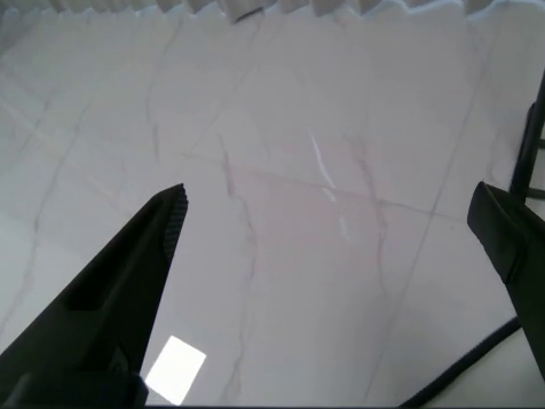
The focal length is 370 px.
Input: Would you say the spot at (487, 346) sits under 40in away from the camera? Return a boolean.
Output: True
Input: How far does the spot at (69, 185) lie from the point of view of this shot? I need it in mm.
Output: 1409mm
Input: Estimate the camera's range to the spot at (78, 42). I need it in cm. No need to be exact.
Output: 202cm
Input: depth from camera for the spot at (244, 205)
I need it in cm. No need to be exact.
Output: 108cm
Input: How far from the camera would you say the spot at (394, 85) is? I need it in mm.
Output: 1111mm
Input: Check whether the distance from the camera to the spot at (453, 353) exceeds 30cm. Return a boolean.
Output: True
